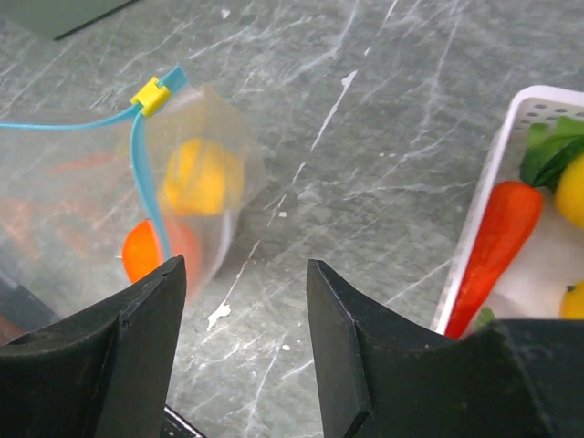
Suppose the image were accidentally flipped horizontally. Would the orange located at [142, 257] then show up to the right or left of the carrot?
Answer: Right
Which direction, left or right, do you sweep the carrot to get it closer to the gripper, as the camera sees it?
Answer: Left
